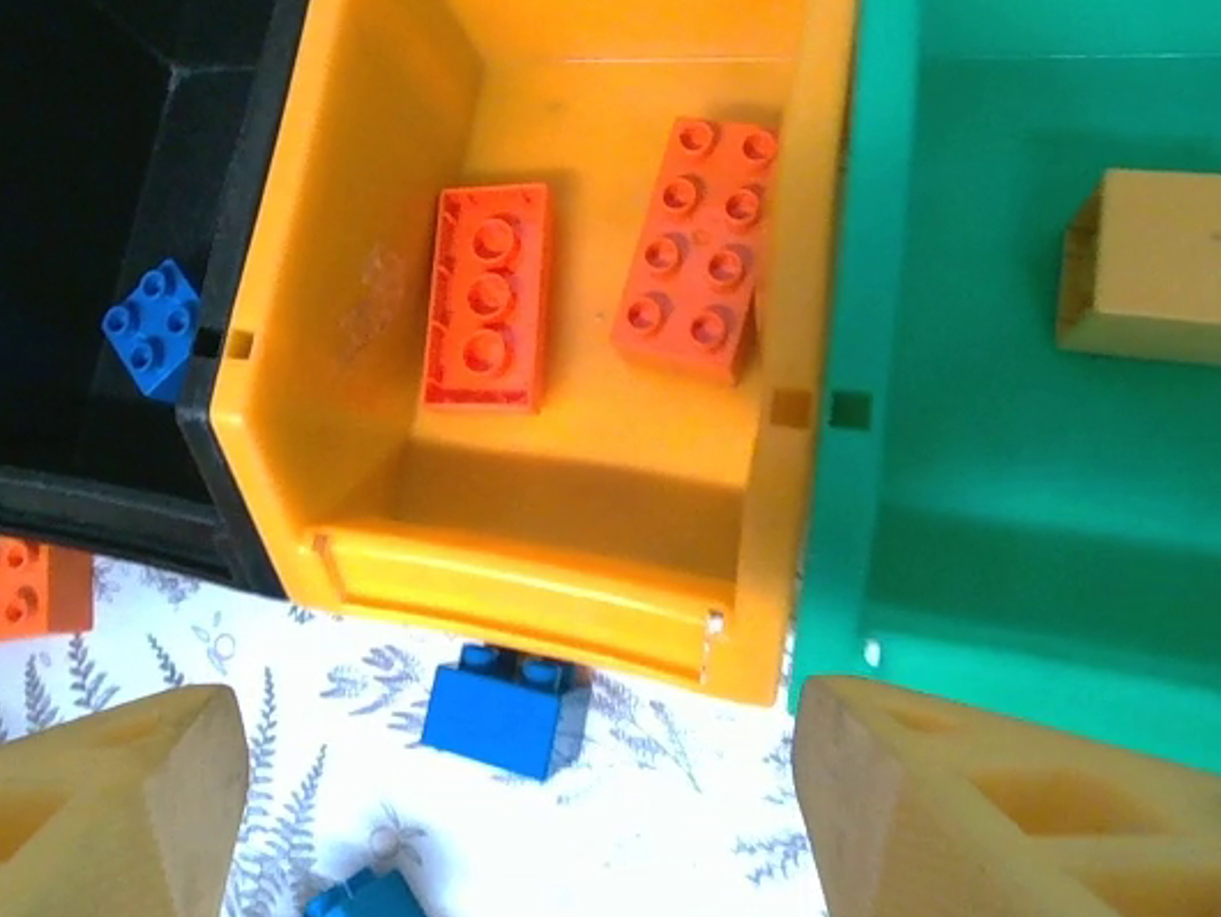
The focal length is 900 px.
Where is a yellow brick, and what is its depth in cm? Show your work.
Pixel: (1148, 266)
Edges: (1146, 357), (1154, 171)
Span in pixels = √((1154 - 1146)² + (357 - 171)²) = 186 px
Real span ≈ 4.1 cm
Depth = focal length · real span / span in pixels = 900 · 4.1 / 186 = 19.8 cm
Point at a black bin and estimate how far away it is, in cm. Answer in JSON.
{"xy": [65, 61], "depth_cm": 27.8}
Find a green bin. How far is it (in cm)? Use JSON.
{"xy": [1010, 448], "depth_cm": 20.9}
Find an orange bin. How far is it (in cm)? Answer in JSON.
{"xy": [524, 579], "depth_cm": 19.6}
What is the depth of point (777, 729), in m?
0.215
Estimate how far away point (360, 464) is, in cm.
23.3
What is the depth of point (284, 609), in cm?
26.4
